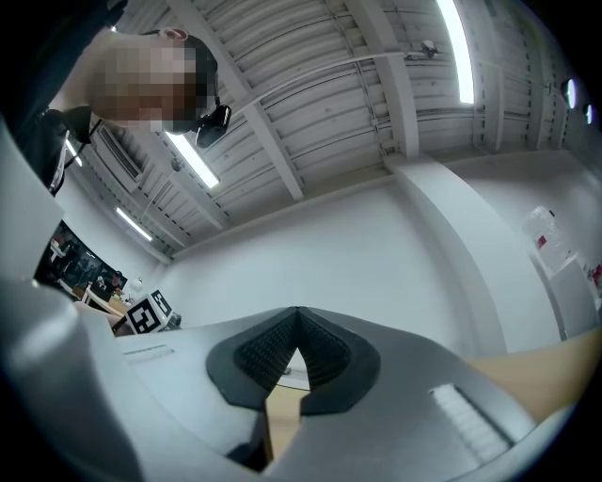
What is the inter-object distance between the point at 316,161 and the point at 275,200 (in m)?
0.968

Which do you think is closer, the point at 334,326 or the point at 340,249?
the point at 334,326

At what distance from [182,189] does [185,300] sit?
1992 mm

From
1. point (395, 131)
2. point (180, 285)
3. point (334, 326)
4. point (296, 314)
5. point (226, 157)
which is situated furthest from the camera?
point (180, 285)

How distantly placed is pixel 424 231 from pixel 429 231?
1.67 inches

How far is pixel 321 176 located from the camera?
80.52 inches

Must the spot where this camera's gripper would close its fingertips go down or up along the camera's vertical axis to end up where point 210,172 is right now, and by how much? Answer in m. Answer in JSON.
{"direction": "up", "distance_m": 0.858}

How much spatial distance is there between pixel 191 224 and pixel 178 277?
1.329 metres

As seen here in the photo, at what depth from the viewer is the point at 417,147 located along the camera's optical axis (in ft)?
4.100

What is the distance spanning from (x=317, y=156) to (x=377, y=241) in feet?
4.609

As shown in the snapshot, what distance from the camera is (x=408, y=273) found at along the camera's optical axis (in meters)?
0.916

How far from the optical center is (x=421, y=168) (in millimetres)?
1146

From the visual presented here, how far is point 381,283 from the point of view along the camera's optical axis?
0.983 m

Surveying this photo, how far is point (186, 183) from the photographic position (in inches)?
79.02

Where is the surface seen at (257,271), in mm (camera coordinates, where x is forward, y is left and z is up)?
(1709, 559, -404)

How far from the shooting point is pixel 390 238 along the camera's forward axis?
3.835 ft

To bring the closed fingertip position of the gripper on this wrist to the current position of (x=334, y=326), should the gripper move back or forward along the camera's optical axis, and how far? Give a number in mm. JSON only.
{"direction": "back", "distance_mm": 33}

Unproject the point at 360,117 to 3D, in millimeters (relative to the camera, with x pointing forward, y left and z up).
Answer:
(1369, -729, 1517)

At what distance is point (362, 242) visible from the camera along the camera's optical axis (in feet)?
4.243

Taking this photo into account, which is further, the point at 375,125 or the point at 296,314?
the point at 375,125

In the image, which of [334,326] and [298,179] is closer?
[334,326]

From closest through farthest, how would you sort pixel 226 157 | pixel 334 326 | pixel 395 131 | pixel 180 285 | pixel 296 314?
pixel 334 326 < pixel 296 314 < pixel 395 131 < pixel 226 157 < pixel 180 285

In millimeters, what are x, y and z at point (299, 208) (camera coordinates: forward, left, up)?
(2082, 35, 458)

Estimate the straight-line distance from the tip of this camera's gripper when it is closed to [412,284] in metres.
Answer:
1.133

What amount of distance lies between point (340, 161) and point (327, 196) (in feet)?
1.815

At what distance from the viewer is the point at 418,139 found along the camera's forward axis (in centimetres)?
118.2

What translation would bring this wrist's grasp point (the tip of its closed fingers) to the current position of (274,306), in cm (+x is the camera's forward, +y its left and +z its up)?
(120.9, 26.7, -61.1)
